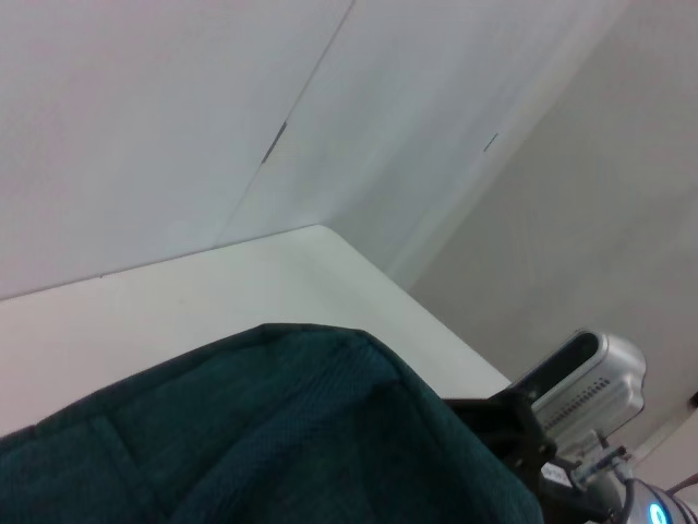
**Question:** depth of the spot at pixel (61, 28)
**Answer:** 33.4 centimeters.

**Question:** How much further from the camera does the spot at pixel (661, 243) appear to be than the spot at pixel (275, 237)?
**Answer:** 79.3 centimeters.

**Question:** Tell me the distance between the spot at pixel (661, 243) and the spot at pixel (279, 189).
**Answer:** 117.4 centimeters.

**Question:** What's the distance from my viewpoint to the spot at pixel (265, 38)?
**Answer:** 47.1 centimeters.

**Question:** If you measured straight from the spot at pixel (61, 28) to the spot at pixel (265, 38) with a ruler, what would you get?
**Answer:** 16.7 centimeters.

**Question:** From the camera, how far is the spot at pixel (279, 189)?
**Answer:** 67.2 centimeters.

**Question:** How far into the scene is the spot at pixel (598, 174), counting from the camera?
**Answer:** 155.8 centimeters.

